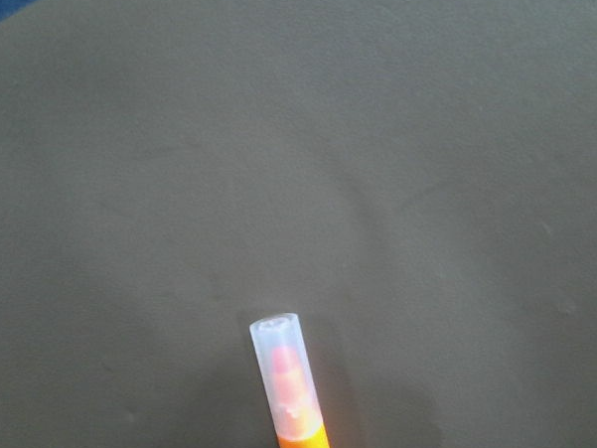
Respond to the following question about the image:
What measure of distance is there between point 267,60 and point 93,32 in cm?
5.6

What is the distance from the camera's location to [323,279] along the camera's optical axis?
0.151 metres

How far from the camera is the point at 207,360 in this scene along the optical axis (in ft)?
0.503

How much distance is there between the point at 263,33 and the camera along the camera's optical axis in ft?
0.478

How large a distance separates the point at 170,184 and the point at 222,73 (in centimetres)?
3.9

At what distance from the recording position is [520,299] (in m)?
0.151

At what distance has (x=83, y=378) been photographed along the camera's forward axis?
6.05 inches

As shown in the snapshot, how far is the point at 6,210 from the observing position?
150 millimetres

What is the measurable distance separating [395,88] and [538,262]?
0.073m

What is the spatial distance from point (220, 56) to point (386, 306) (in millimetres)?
97

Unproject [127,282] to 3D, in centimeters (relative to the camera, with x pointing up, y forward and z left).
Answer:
(-1.9, 15.1, 5.6)

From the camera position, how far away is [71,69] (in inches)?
5.77

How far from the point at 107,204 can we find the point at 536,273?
14.1 centimetres

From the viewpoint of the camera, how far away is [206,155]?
149 mm

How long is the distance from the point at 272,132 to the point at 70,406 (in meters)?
0.114

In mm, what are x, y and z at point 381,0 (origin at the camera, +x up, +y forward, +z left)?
(70, 145, -26)

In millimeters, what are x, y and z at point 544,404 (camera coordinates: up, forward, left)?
(-60, 154, -82)

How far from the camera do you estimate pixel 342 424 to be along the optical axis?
15.5cm
